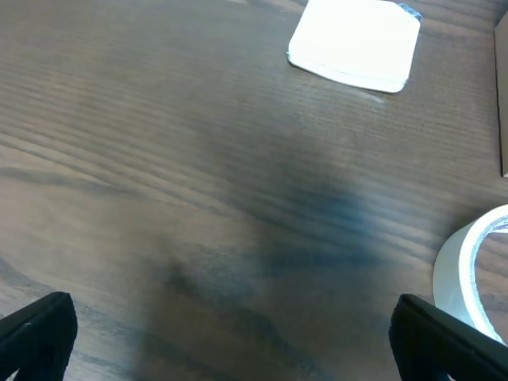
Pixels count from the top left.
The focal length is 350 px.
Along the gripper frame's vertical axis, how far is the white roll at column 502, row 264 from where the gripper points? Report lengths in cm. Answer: 4.0 cm down
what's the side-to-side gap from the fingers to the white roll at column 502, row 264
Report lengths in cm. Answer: 14.3 cm right
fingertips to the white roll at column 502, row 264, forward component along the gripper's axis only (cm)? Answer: ~7.3 cm
